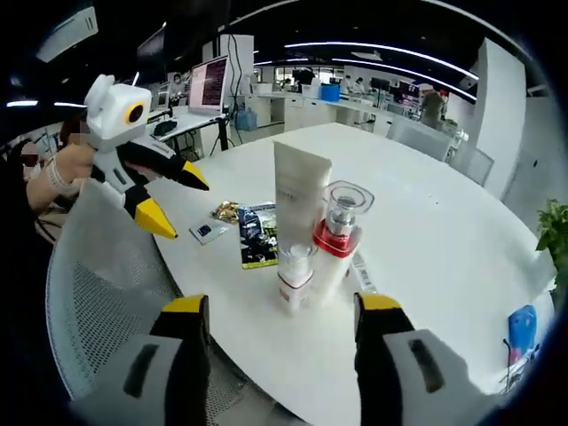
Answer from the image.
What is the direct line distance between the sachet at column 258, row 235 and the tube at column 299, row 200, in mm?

I'd say 178 millimeters.

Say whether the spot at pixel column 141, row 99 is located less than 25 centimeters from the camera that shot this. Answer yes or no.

Yes.

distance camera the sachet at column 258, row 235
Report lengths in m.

I'd estimate 0.325 meters.

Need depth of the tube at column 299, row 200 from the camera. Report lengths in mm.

Somewhere near 164 millimeters.

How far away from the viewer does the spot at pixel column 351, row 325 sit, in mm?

I'd say 199 millimeters.

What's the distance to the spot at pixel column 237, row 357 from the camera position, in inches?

The depth is 6.6 inches.

